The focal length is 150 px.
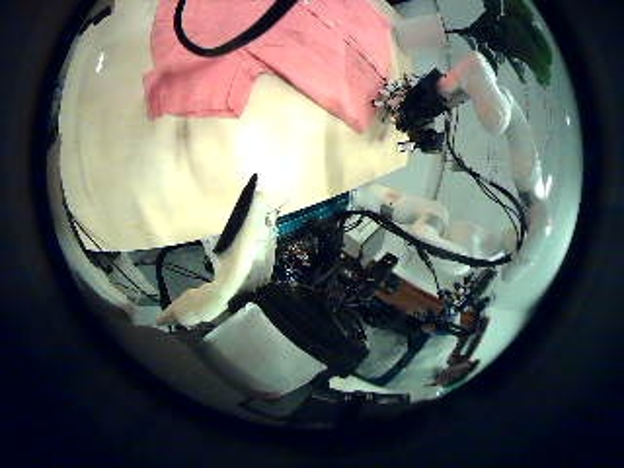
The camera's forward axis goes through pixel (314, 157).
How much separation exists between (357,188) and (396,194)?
0.136 meters

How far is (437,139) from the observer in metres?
0.330

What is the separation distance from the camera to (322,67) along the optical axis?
0.284 meters

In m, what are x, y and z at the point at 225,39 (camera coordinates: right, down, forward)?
(-0.136, -0.181, 0.162)

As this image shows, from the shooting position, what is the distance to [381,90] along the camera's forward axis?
0.421 m

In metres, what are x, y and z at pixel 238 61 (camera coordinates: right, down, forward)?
(-0.119, -0.153, 0.190)

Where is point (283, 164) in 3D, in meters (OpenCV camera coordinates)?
(-0.061, 0.013, 0.289)

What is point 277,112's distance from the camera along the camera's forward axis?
0.849 feet

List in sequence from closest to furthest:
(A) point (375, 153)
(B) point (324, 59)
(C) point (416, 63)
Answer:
(B) point (324, 59)
(A) point (375, 153)
(C) point (416, 63)

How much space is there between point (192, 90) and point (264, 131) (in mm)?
136

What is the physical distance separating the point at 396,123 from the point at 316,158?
0.836ft

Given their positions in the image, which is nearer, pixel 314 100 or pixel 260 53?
pixel 260 53

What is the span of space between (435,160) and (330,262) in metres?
1.007

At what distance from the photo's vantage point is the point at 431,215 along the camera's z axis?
0.299m

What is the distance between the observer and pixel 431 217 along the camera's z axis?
295mm

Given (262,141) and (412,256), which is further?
(412,256)

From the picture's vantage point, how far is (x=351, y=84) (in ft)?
1.147

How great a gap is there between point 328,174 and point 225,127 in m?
0.255

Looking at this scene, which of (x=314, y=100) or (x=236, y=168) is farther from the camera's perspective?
(x=314, y=100)

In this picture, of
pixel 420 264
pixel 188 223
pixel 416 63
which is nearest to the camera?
pixel 188 223

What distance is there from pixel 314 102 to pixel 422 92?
25.3cm

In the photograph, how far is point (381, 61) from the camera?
0.404 meters

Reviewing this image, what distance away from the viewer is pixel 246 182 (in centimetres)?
25.1
